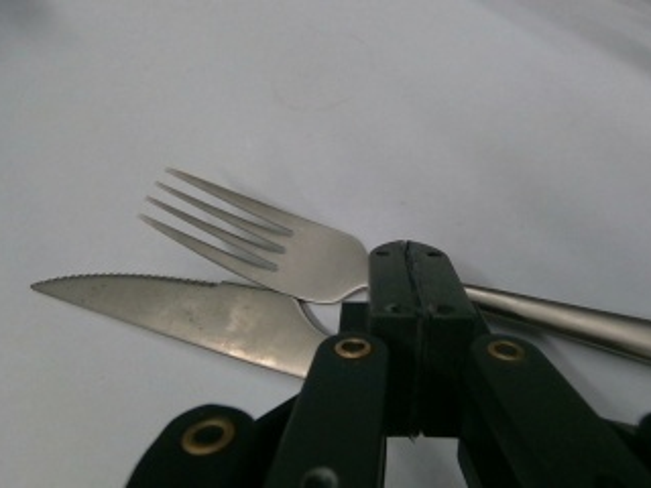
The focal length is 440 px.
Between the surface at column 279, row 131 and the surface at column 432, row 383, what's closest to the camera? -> surface at column 432, row 383
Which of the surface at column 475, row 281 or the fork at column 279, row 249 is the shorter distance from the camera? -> surface at column 475, row 281
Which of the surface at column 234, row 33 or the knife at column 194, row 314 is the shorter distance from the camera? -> knife at column 194, row 314
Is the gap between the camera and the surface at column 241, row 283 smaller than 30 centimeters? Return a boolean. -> true
